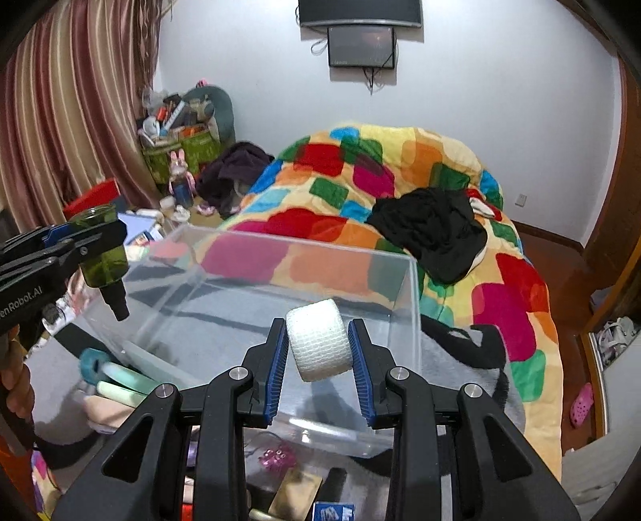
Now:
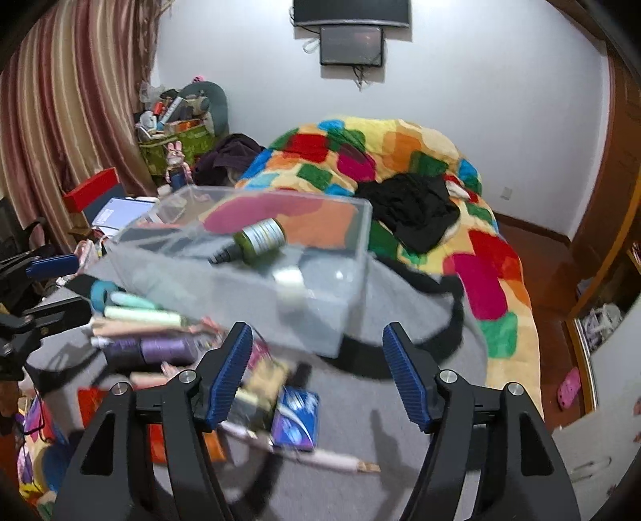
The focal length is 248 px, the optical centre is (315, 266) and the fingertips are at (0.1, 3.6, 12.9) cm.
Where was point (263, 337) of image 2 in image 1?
[286, 436]
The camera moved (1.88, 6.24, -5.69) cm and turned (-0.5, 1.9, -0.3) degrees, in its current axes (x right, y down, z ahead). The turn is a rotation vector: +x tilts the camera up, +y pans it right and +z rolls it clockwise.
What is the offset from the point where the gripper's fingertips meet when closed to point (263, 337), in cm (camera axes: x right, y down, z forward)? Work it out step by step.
In image 1: (286, 436)
Lens distortion: too large to triangulate
Estimated depth ~ 20.2 cm
Right of the camera ~ -4.4 cm
Down from the camera ~ 6.0 cm
From the fingertips = (right, down, depth) - fingertips = (-4.4, 6.0, 20.2) - (0.1, 3.6, 12.9) = (-4.5, 2.4, 7.3) cm
Would the fingertips close on that exact spot? no
